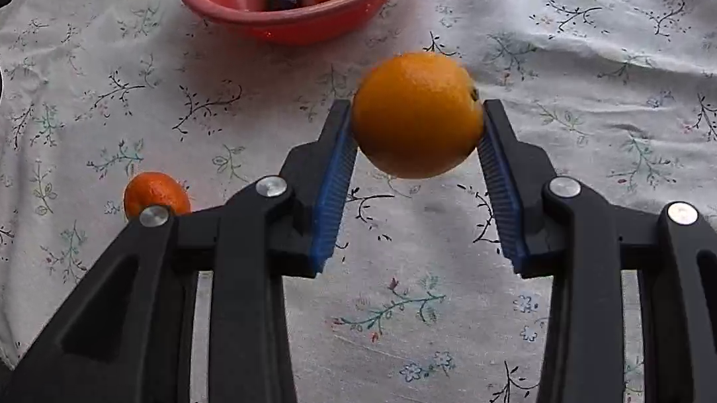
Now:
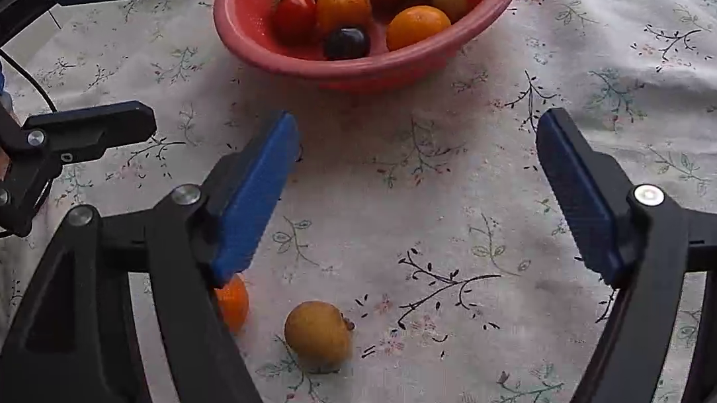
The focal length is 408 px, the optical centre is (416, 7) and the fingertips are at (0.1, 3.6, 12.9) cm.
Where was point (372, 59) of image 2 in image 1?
[296, 11]
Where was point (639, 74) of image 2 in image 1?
[532, 39]
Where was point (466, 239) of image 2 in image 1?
[367, 164]
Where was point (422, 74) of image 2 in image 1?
[341, 28]
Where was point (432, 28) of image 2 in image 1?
out of view
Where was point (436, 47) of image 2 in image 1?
[347, 2]
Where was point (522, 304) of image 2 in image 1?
[411, 222]
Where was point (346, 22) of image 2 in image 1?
out of view
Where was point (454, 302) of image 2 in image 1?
[354, 215]
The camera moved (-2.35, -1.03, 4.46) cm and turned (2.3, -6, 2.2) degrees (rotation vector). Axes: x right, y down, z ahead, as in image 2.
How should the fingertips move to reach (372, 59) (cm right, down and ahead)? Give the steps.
Match in image 1: (296, 11)
Lens distortion: too large to triangulate
Depth ≈ 17.7 cm
Right of the camera = (x − centre x) × depth / focal length = (372 − 416) × 17.7 / 408 = -1.9 cm
Down from the camera = (y − centre y) × depth / focal length = (59 − 7) × 17.7 / 408 = 2.3 cm
Offset = (right, down, depth) − fingertips = (-1.9, 2.3, 17.7) − (0.1, 3.6, 12.9) = (-2.0, -1.3, 4.8) cm
Between the fingers? no
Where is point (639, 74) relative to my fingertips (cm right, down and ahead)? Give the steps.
Match in image 1: (532, 39)
Lens distortion: too large to triangulate
Depth ≈ 20.7 cm
Right of the camera ≈ 12.9 cm
Down from the camera ≈ 3.8 cm
Offset = (right, down, depth) − fingertips = (12.9, 3.8, 20.7) − (0.1, 3.6, 12.9) = (12.8, 0.2, 7.8) cm
Between the fingers? no
